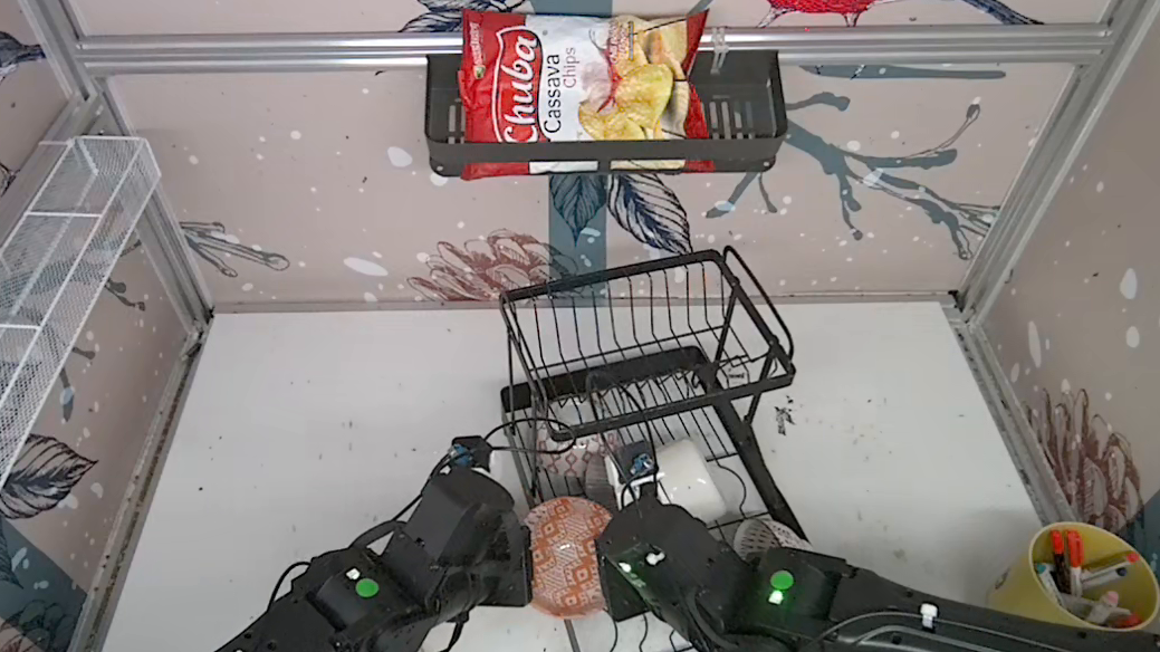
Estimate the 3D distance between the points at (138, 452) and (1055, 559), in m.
1.13
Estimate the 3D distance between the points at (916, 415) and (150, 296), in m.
1.08
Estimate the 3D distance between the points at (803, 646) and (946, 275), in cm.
91.1
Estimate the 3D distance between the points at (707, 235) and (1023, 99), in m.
0.43
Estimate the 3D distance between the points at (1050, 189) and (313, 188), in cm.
100.2
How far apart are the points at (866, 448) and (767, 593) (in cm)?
58.4
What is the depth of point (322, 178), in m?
1.12
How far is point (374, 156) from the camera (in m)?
1.09
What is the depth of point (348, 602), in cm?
54.6
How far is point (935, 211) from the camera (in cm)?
116.0
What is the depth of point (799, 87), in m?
1.00
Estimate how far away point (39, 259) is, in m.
0.85
